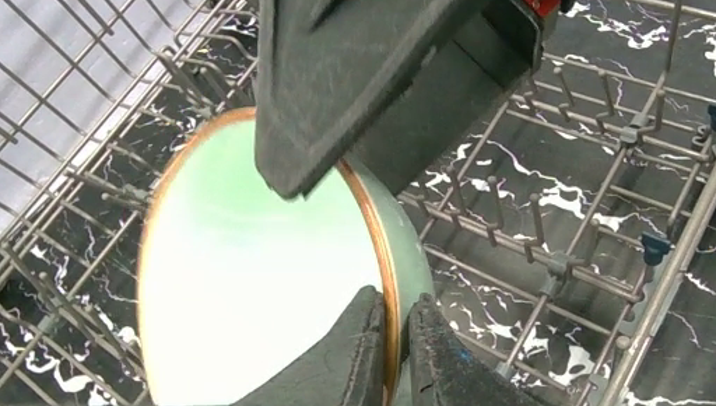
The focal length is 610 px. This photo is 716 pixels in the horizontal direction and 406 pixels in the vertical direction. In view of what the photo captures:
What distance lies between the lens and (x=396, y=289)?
13.5cm

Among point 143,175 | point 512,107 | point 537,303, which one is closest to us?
point 537,303

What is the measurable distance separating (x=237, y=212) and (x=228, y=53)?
442 mm

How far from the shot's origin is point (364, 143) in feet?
0.74

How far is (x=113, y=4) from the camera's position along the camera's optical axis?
0.56 meters

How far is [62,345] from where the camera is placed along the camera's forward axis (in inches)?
18.98

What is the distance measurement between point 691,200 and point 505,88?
9.48 inches

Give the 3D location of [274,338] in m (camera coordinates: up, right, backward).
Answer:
(-0.043, -0.026, -0.192)

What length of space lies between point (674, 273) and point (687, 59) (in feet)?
0.98

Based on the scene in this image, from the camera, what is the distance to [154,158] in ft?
1.83

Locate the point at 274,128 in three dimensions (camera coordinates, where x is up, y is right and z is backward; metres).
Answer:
(0.016, -0.018, -0.137)

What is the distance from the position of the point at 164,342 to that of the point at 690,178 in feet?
1.04

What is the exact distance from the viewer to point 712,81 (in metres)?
0.42

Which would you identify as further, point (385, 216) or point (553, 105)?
point (553, 105)

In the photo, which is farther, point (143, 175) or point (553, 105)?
point (143, 175)

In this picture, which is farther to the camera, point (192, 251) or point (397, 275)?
point (192, 251)

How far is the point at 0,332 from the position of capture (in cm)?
50.9

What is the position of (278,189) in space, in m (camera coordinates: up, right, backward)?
(0.003, -0.017, -0.136)

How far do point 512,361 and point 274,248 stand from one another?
19.7cm

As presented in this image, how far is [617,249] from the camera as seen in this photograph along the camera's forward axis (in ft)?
1.26

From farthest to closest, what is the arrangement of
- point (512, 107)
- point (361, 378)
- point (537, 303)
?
point (512, 107) → point (537, 303) → point (361, 378)

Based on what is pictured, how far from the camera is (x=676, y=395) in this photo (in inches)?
12.94

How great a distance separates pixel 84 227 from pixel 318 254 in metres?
0.42
